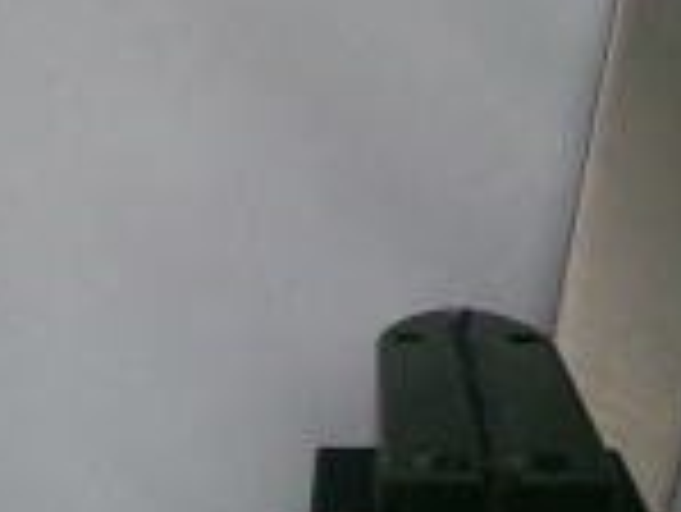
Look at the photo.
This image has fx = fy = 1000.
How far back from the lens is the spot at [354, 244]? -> approx. 4.8 inches
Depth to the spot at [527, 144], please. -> approx. 4.9 inches
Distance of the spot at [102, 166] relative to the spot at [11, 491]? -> approx. 1.6 inches
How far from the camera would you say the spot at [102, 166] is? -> approx. 5.0 inches
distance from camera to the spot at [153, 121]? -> approx. 5.1 inches
